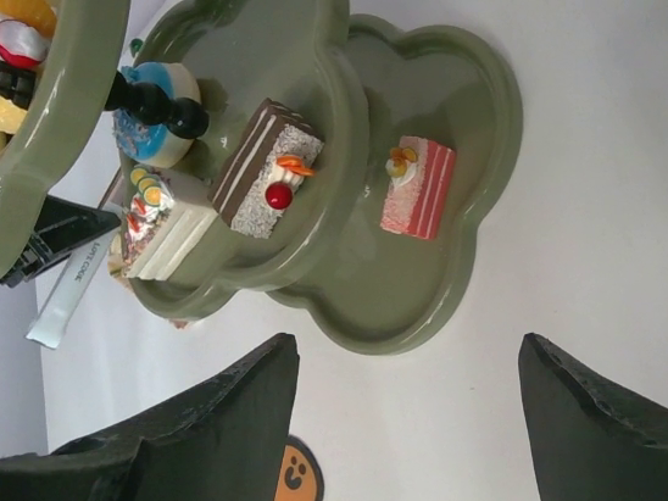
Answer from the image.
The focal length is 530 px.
Holding the camera still, in which sideways direction must the blue-and-white round toy sweet be moved to be centred in the image?
Answer: right
Given that the blue-and-white round toy sweet won't move, must the red toy cake slice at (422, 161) go left or right to reach it?
Answer: left
